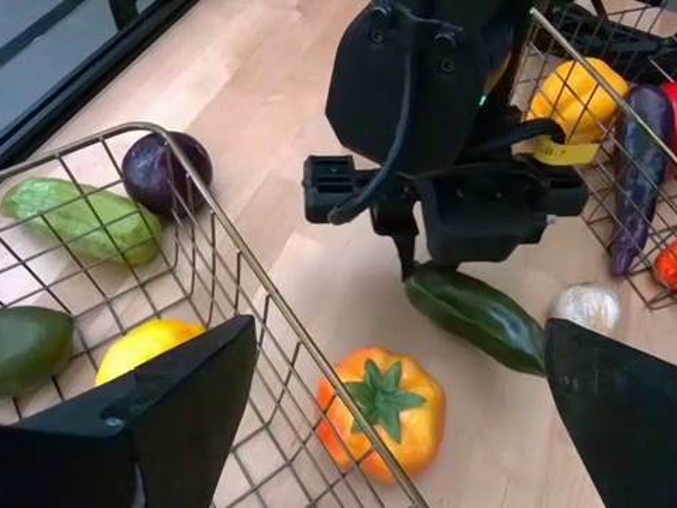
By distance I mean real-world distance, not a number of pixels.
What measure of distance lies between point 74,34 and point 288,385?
184.6 cm

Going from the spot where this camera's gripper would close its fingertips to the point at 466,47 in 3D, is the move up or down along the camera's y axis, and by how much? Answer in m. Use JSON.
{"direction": "up", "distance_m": 0.096}

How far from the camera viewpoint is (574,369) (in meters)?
0.095

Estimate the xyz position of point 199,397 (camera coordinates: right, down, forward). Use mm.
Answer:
(-24, 25, 80)

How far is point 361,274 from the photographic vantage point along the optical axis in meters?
0.382

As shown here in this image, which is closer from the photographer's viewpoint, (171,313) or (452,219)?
(452,219)

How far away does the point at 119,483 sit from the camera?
65 mm

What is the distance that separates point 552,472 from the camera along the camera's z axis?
309 mm

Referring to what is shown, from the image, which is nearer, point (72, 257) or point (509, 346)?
point (509, 346)

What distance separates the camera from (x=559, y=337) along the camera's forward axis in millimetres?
102

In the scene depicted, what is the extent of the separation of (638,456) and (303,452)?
10.20 inches

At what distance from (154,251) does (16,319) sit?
0.333 ft

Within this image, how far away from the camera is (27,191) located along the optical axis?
0.347 meters

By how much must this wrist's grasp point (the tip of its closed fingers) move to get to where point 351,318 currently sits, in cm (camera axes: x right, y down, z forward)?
(-0.1, 3.1, 25.1)

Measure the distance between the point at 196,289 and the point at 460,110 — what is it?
258 millimetres

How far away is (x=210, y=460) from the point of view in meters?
0.085

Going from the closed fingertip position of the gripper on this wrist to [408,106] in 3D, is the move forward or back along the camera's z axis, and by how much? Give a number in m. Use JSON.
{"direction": "forward", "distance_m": 0.073}

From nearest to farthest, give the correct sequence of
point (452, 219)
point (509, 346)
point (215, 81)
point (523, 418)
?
point (452, 219)
point (509, 346)
point (523, 418)
point (215, 81)

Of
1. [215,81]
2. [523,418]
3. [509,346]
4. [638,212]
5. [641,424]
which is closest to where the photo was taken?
[641,424]

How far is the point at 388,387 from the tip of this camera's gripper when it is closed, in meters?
0.175

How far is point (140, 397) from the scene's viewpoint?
7.0cm

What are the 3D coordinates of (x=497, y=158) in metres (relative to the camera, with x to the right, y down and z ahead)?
(0.088, -0.053, 0.252)

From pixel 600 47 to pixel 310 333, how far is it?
467 millimetres

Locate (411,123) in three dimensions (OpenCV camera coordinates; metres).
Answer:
(0.030, -0.053, 0.186)

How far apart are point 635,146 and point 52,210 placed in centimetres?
47.3

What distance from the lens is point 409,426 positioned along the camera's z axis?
26.3 cm
